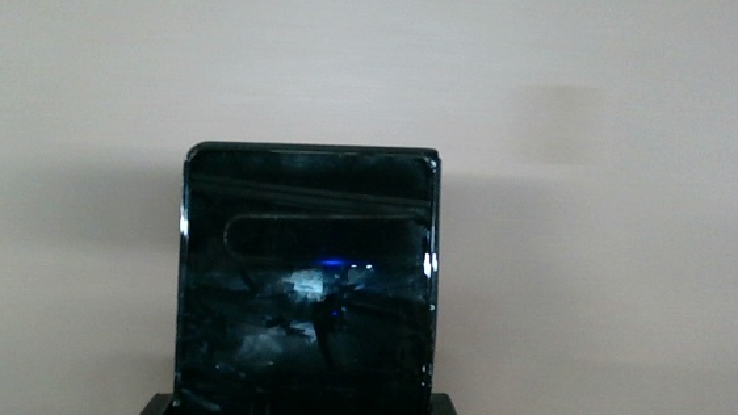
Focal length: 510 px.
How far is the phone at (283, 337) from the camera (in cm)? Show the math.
Physical span ≈ 6.7 cm
Edges: (177, 335), (433, 342)
Apparent span = √((433 - 177)² + (342 - 335)²) = 256 px
Depth = focal length · physical span / apparent span = 510 · 6.7 / 256 = 13.3 cm
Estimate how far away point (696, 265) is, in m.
0.202
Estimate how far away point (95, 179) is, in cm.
19.1
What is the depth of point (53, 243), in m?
0.195
